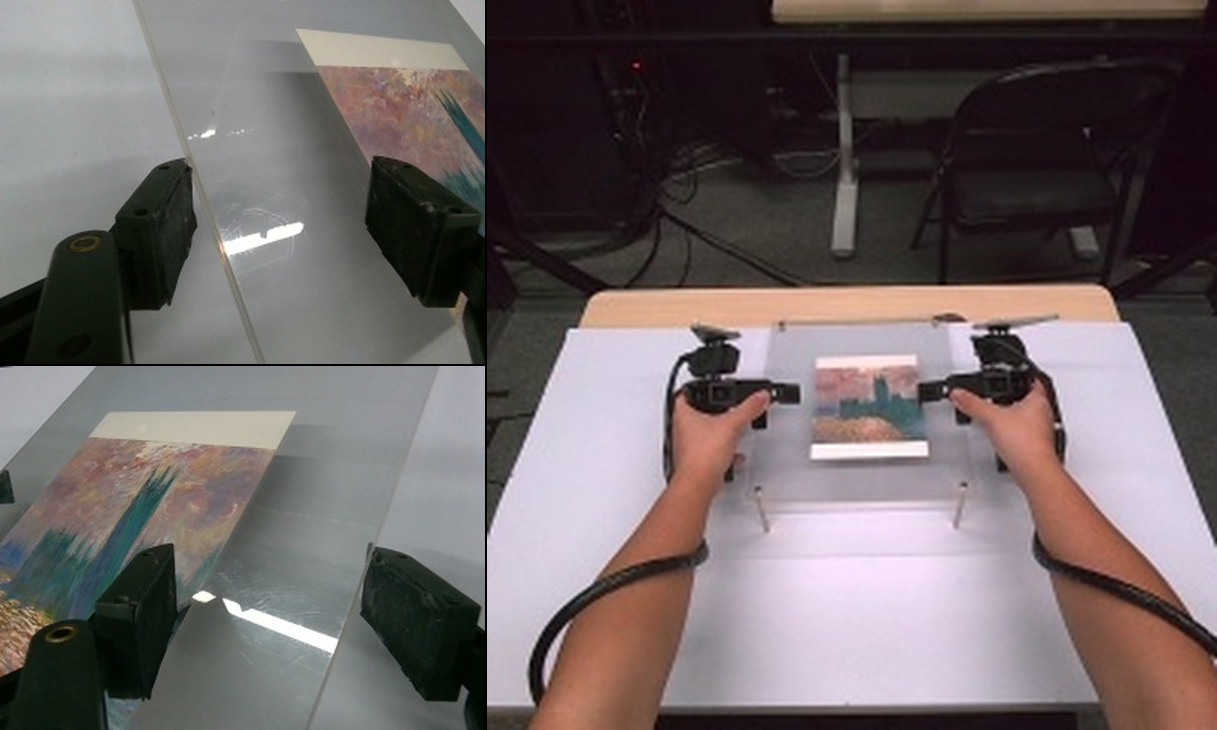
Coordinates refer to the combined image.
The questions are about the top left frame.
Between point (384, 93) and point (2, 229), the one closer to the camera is point (2, 229).
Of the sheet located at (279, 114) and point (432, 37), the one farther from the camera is point (432, 37).
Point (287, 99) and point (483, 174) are 10.2 centimetres apart.
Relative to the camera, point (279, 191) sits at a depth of 14.7 centimetres.
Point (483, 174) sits 15.0 centimetres from the camera.
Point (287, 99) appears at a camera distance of 16.6 centimetres.
